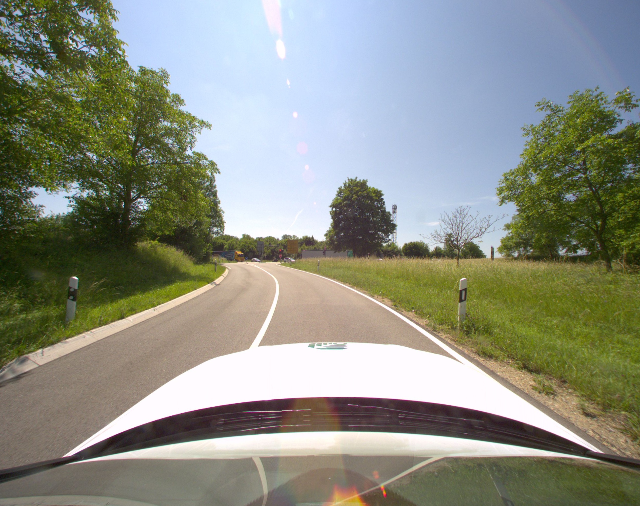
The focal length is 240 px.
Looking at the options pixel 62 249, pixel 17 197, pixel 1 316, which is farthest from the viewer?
pixel 62 249

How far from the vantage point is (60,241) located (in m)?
10.0

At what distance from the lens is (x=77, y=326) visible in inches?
184

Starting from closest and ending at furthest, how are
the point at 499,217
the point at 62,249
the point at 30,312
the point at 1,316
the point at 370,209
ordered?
1. the point at 1,316
2. the point at 30,312
3. the point at 62,249
4. the point at 499,217
5. the point at 370,209

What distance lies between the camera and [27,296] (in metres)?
6.49

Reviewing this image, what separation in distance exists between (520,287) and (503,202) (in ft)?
31.1

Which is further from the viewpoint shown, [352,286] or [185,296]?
[352,286]

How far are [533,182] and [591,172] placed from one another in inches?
89.5

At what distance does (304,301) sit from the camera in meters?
7.73

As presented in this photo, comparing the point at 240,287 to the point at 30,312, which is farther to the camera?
the point at 240,287

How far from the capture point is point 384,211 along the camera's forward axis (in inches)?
1655

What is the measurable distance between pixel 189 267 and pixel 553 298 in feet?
76.8

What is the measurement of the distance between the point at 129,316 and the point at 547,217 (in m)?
17.7

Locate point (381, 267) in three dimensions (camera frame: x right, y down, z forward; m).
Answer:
(3.90, 1.09, 16.31)

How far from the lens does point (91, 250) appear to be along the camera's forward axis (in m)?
11.1

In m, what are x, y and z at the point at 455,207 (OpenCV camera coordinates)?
(9.44, -3.11, 17.19)

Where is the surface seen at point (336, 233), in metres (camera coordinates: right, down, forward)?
(1.97, -2.81, 38.20)

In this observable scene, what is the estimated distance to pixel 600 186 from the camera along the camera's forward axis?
11.0 meters

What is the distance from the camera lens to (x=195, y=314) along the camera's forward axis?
6.44 m

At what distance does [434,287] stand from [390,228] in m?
33.0

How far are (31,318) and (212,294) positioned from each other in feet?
15.6

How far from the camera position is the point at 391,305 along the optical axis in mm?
6822

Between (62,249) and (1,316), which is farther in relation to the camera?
(62,249)
